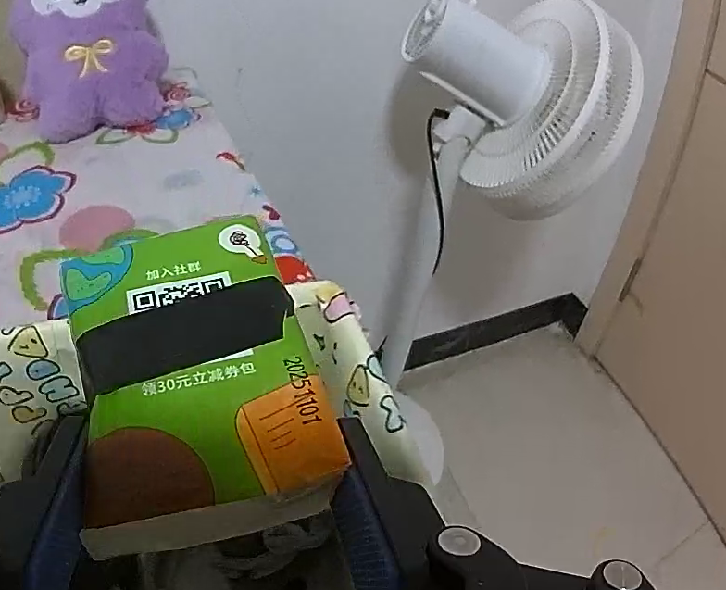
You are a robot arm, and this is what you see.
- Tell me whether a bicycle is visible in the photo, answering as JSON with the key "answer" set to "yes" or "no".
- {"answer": "no"}
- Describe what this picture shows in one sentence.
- A gripper holds a green package with a black strip across it, near a surface with a floral cover, a purple plush toy and a white fan standing by a wall.
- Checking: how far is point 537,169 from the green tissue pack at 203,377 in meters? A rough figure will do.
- About 0.54 m.
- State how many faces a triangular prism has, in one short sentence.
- A triangular prism has five faces.
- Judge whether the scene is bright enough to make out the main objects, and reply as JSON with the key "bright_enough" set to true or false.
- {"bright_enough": true}
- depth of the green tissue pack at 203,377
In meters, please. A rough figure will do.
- About 0.11 m.
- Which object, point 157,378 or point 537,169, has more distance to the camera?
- Point 537,169.
